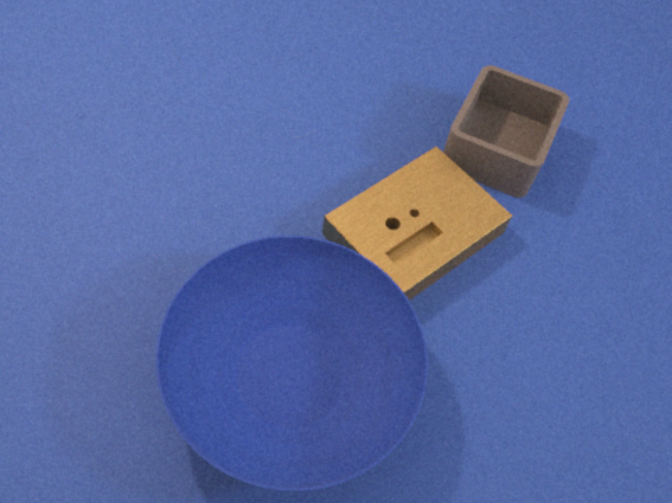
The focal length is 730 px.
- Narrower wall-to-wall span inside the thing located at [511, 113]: 2 inches
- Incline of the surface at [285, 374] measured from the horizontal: 0 deg
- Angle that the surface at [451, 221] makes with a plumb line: 90 deg
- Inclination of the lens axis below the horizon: 58 deg
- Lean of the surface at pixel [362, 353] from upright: 60 deg
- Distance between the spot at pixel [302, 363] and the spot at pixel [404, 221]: 5 inches
